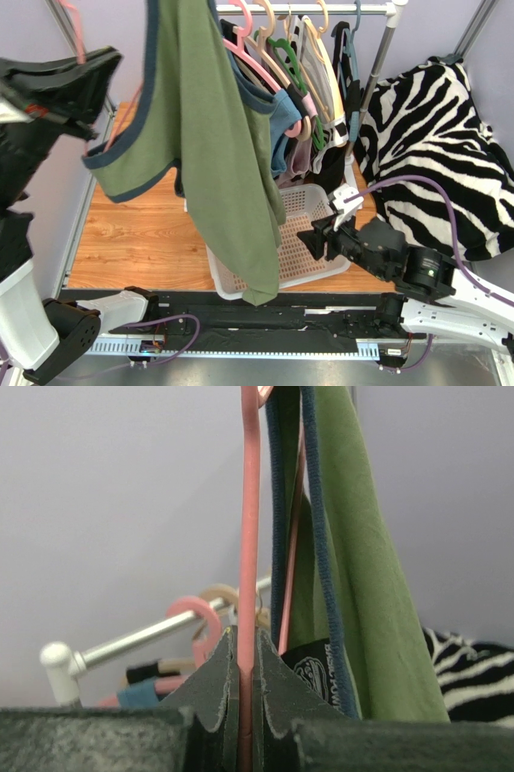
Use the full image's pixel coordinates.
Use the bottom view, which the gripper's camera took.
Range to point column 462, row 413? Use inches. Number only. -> 31.6
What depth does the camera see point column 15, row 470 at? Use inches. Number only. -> 23.6
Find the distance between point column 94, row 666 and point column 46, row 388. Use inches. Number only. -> 18.2
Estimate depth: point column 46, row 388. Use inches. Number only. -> 23.8
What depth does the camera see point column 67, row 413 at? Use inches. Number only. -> 24.8
